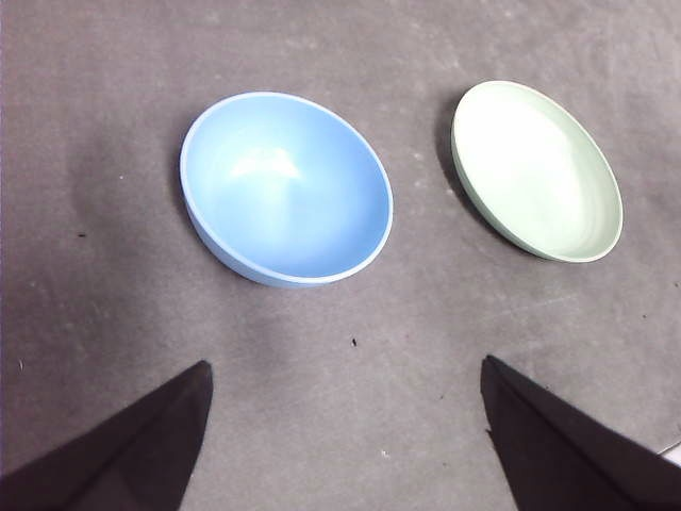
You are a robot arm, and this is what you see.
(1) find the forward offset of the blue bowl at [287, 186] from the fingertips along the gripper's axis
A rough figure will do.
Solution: 10 inches.
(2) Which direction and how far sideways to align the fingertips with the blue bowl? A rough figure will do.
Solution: Left by 2 inches.
